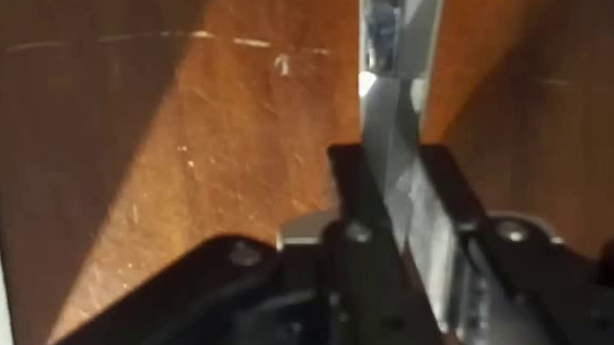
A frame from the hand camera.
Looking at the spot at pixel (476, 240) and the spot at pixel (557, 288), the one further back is the spot at pixel (476, 240).
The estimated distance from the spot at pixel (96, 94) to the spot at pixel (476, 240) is 98 millimetres.
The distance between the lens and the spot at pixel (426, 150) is 164 millimetres.
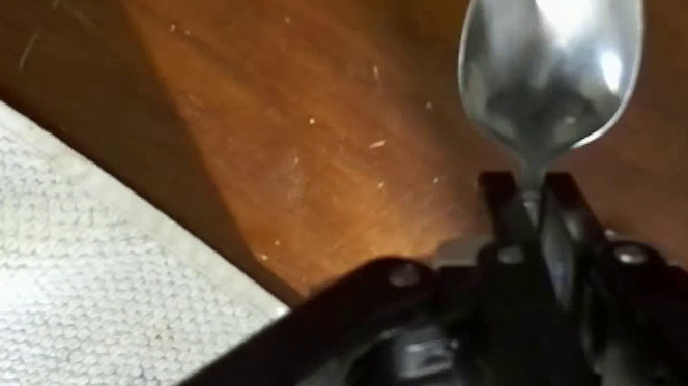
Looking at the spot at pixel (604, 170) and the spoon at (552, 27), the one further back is the spot at pixel (604, 170).
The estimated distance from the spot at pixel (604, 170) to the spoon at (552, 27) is 85 millimetres.
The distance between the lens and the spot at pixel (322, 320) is 110 millimetres.
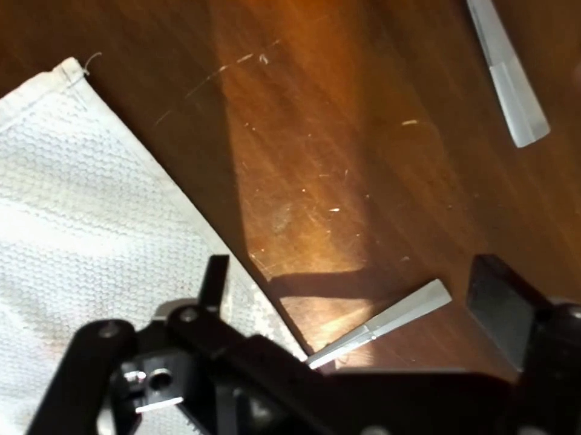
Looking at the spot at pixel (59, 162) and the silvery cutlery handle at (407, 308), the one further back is the silvery cutlery handle at (407, 308).
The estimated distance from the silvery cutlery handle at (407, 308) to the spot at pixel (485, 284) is 117 millimetres.
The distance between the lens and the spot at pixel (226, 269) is 143 millimetres.
